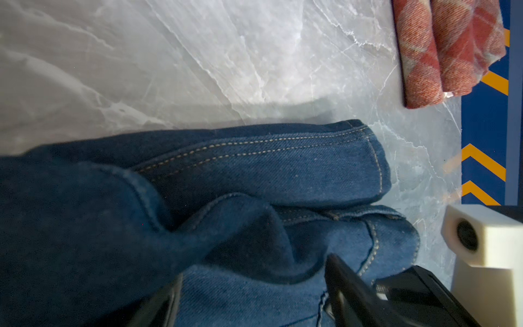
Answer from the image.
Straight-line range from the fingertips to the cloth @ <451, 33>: 30cm.
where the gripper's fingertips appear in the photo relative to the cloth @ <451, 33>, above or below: Below.
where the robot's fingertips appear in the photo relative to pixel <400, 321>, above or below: Above.
